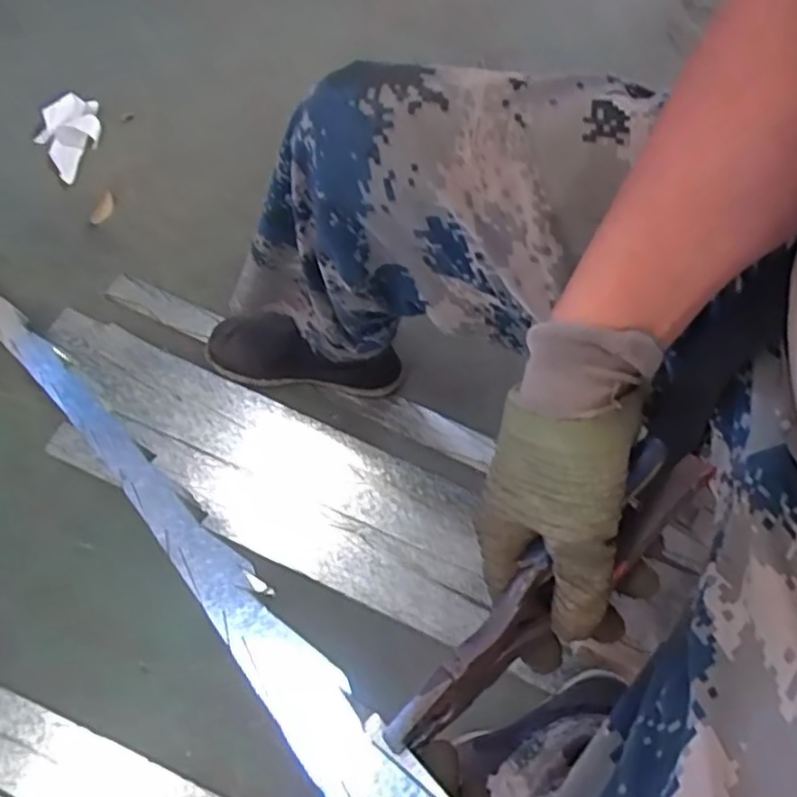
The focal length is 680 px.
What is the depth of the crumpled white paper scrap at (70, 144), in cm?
111.2
